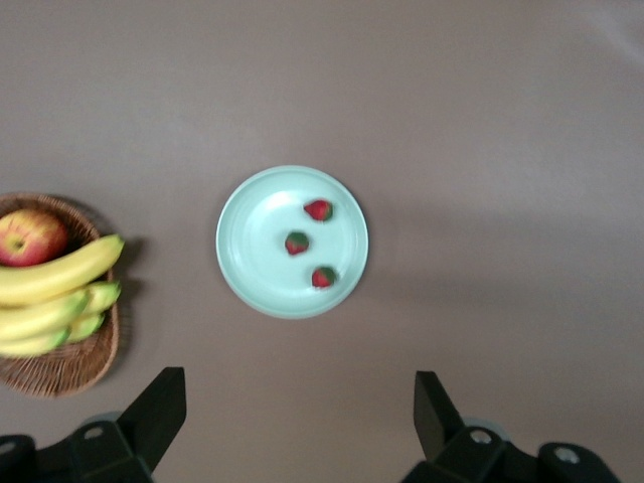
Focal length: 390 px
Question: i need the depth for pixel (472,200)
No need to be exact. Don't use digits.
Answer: fifty-three centimetres

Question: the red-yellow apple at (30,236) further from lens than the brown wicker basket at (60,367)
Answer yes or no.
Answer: no

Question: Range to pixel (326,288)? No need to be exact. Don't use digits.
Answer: fifty-three centimetres

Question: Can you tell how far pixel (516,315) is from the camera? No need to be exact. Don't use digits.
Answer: fifty-six centimetres

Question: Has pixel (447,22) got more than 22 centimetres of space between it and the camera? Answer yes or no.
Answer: yes

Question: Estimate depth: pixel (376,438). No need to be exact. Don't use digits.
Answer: fifty-nine centimetres

